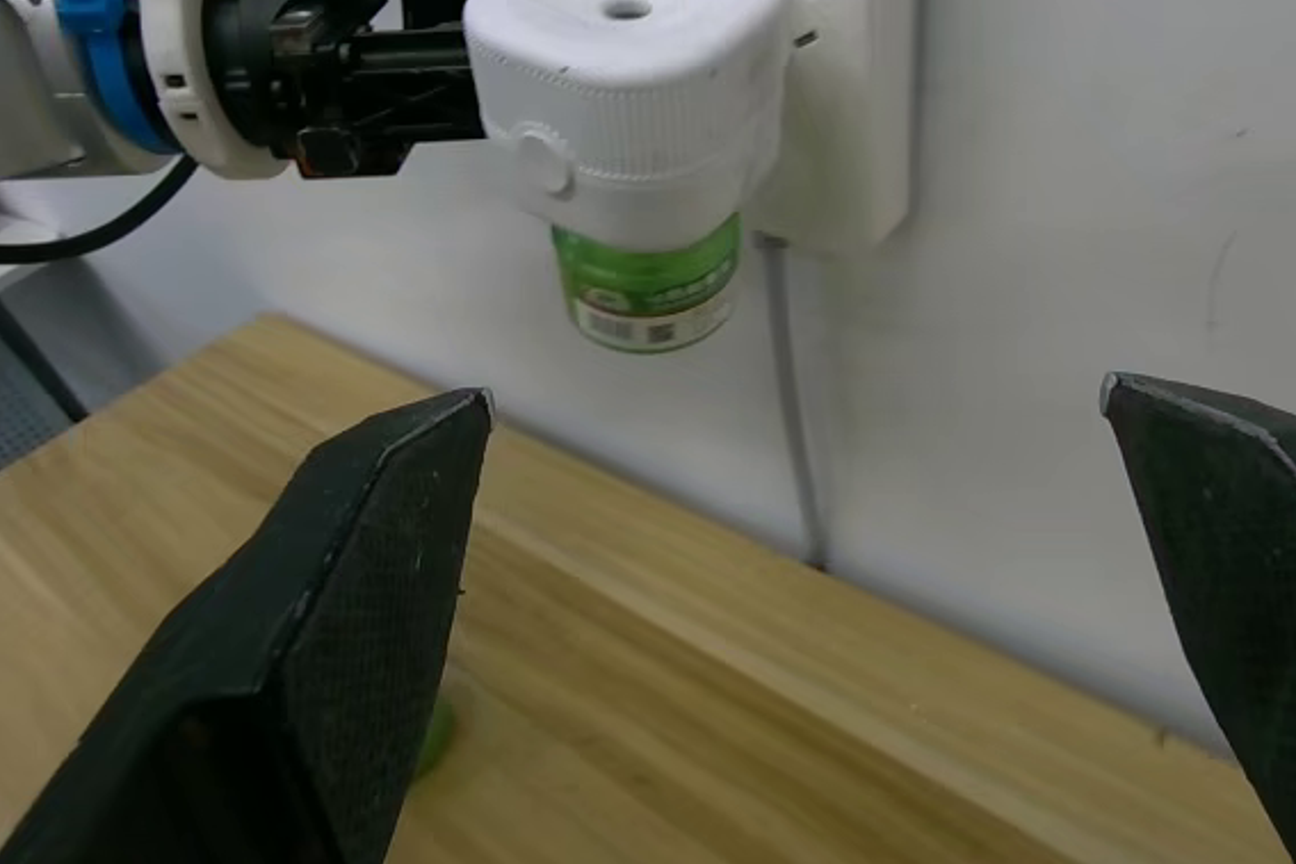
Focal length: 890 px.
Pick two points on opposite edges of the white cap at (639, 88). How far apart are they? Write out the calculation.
Physical size ≈ 6.2 cm
Opposite edges: (480, 88), (783, 88)
Size in pixels = 783 − 480 = 303 px
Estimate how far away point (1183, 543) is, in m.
0.086
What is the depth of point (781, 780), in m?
0.285
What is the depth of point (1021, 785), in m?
0.276
